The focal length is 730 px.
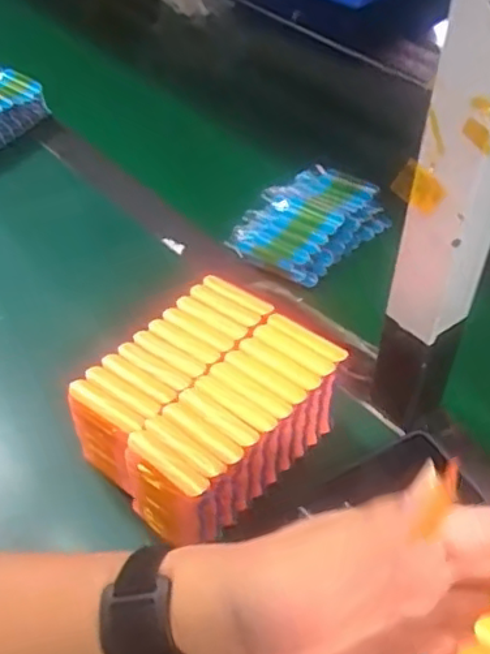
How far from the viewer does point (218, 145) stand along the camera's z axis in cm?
129.6

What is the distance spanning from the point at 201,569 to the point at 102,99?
3.538 ft

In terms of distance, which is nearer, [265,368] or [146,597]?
[146,597]

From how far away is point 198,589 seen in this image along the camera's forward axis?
310 mm

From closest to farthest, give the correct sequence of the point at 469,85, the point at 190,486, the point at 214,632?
the point at 214,632
the point at 469,85
the point at 190,486

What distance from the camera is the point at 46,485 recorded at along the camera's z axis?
84.7 cm

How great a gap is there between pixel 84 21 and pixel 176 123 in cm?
24.6

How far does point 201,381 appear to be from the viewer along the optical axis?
49.6 centimetres

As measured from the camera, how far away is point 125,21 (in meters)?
1.21

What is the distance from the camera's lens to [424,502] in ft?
0.85

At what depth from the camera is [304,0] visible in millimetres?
1109

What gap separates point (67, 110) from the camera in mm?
1251

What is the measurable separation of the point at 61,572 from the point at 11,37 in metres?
1.01

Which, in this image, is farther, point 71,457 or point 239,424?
point 71,457

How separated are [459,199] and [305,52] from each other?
80.2 centimetres

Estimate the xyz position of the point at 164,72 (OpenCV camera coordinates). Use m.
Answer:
(-0.131, -0.413, 1.209)

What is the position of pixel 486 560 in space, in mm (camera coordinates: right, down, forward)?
(104, 101, 311)

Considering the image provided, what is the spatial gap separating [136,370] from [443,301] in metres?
0.21

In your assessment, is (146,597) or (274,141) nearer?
(146,597)

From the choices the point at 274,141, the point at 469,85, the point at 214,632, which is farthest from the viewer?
the point at 274,141

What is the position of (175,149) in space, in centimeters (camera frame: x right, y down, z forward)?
(-12.6, -31.8, 132.6)

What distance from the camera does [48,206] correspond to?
786 millimetres

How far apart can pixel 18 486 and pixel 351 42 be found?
0.80m
